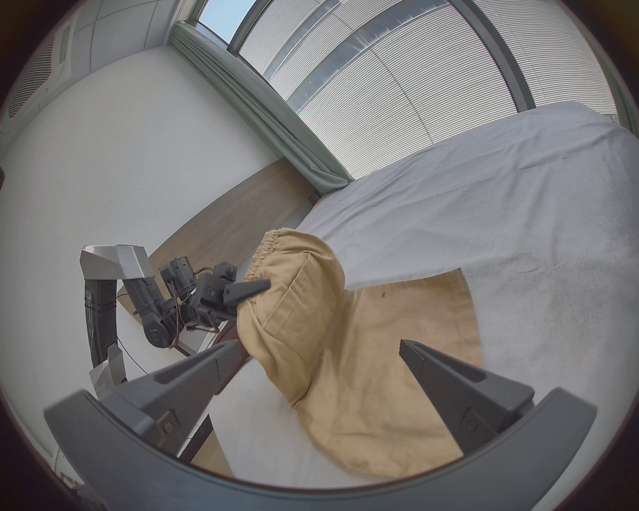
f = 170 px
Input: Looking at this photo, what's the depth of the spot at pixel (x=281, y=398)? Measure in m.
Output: 0.254 meters
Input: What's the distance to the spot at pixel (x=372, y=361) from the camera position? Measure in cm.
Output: 21.9 centimeters
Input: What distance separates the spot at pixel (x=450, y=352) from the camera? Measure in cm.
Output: 15.7 centimeters
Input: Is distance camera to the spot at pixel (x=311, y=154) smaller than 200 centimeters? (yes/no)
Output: Yes
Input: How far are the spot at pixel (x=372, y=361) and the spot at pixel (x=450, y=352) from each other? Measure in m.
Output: 0.107 meters
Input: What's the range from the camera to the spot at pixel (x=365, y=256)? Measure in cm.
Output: 42.0 centimeters
